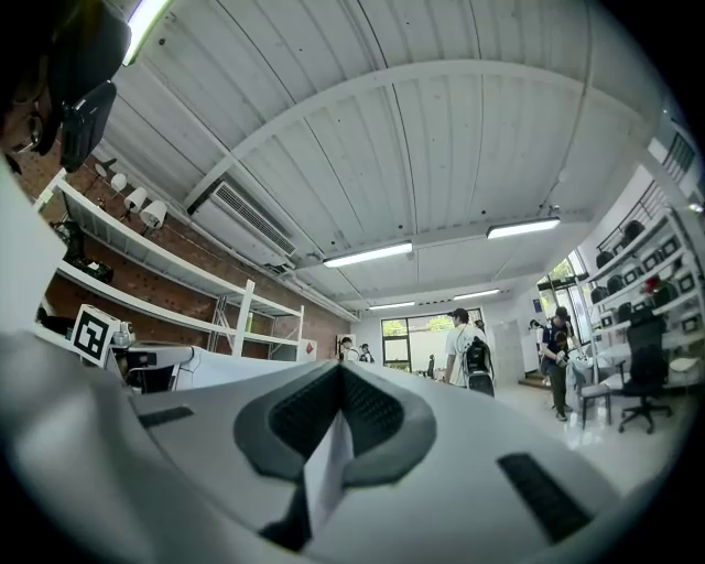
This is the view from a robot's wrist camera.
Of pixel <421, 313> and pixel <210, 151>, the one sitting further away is pixel <421, 313>.
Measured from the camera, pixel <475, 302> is 4.24 m away.
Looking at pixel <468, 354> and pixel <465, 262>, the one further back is pixel <465, 262>.
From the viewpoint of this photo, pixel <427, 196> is 1.65 m away.
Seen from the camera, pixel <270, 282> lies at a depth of 2.81 m.
